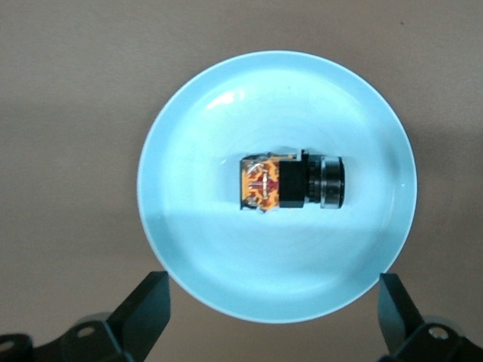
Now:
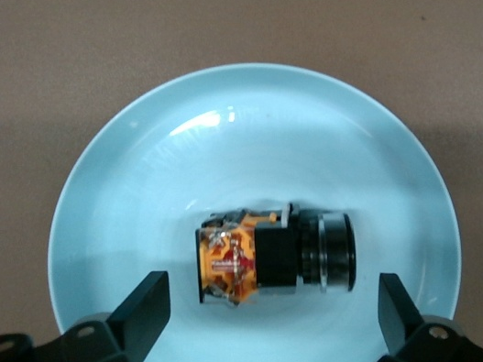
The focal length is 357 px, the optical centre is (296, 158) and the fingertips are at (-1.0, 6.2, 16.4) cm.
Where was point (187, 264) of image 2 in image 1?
[228, 187]
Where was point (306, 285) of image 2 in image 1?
[311, 202]
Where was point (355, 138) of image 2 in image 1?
[350, 107]
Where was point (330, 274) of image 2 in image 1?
[327, 195]
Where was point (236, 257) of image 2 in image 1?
[265, 180]
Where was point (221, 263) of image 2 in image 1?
[255, 184]
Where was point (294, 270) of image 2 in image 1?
[303, 193]
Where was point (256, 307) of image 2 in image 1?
[277, 214]
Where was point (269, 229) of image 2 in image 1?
[288, 162]
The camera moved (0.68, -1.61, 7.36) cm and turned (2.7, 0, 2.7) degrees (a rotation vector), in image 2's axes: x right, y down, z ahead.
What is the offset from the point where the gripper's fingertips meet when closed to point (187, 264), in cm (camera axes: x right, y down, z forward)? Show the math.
In image 1: (228, 187)
Lens distortion: small
Without the rotation = (228, 187) rotated by (-2.7, 0, -2.7) degrees = (229, 207)
Shift in y = 207 - 264 = -57 px
Pixels from centre = 207 - 158 = 49 px
Depth = (focal length * move down - pixels from centre * move ahead) / shift = (357 * (-1.61) - 49 * 7.36) / (-57) = (-574.77 - 360.64) / (-57) = -935.41 / (-57) = 16.4 cm
Right of the camera = (x - centre x) * depth / focal length = (187 - 296) * 16.4 / 357 = -5.0 cm
Down from the camera = (y - centre y) * depth / focal length = (264 - 158) * 16.4 / 357 = 4.9 cm
From the fingertips = (right, down, depth) - fingertips = (-5.0, 4.9, 16.4) - (-1.0, 6.2, 16.4) = (-4.0, -1.3, 0.0) cm
Would closing now pinch that exact spot? maybe
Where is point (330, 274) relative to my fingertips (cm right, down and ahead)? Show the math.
In image 1: (327, 195)
Lens distortion: small
Without the rotation = (327, 195) rotated by (-2.7, 0, -2.7) degrees = (329, 211)
Shift in y = 211 - 274 = -63 px
Pixels from centre = 211 - 158 = 53 px
Depth = (focal length * move down - pixels from centre * move ahead) / shift = (357 * (-1.61) - 53 * 7.36) / (-63) = (-574.77 - 390.08) / (-63) = -964.85 / (-63) = 15.3 cm
Right of the camera = (x - centre x) * depth / focal length = (330 - 296) * 15.3 / 357 = 1.5 cm
Down from the camera = (y - centre y) * depth / focal length = (274 - 158) * 15.3 / 357 = 5.0 cm
From the fingertips = (right, down, depth) - fingertips = (1.5, 5.0, 15.3) - (-1.0, 6.2, 16.4) = (2.5, -1.2, -1.1) cm
Would closing now pinch that exact spot? maybe
